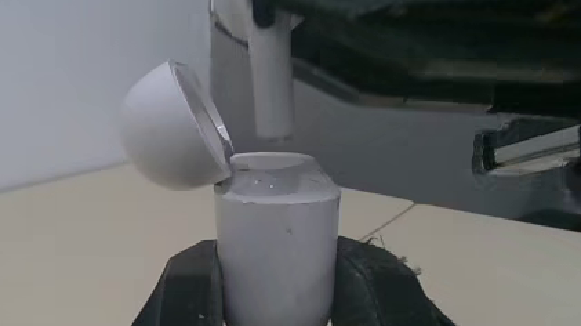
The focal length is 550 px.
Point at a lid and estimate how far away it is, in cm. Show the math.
Pixel: (174, 137)
Edge pixels: (144, 77), (198, 185)
Size in the image = sqrt((198 - 144)^2 + (185 - 77)^2) = 121 px
Actual size: about 1.8 cm
Distance = focal length * actual size / size in the image = 550 * 1.8 / 121 = 8.2 cm
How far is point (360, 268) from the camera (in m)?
0.08
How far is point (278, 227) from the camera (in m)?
0.08
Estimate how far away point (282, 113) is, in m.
0.09
